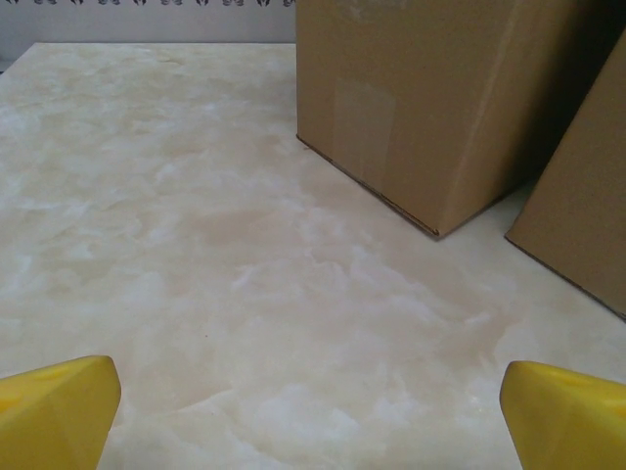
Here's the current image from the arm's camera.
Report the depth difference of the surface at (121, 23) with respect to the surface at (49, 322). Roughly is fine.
About 207 mm.

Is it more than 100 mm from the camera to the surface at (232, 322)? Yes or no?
Yes.

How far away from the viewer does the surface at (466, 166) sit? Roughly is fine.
About 188 mm.

